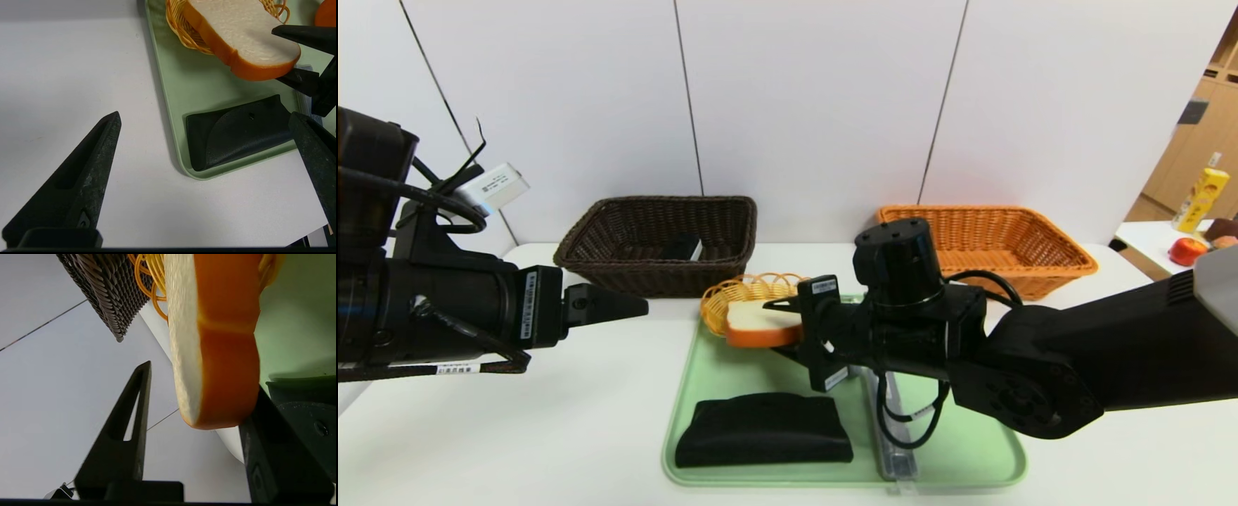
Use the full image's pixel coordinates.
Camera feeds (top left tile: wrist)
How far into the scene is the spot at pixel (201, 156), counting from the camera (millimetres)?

271 millimetres

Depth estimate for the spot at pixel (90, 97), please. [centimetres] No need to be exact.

27 centimetres

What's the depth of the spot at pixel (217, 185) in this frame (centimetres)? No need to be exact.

31 centimetres

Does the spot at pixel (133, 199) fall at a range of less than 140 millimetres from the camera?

no

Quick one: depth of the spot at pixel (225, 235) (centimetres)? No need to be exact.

31 centimetres

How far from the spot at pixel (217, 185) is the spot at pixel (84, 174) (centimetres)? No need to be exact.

25 centimetres

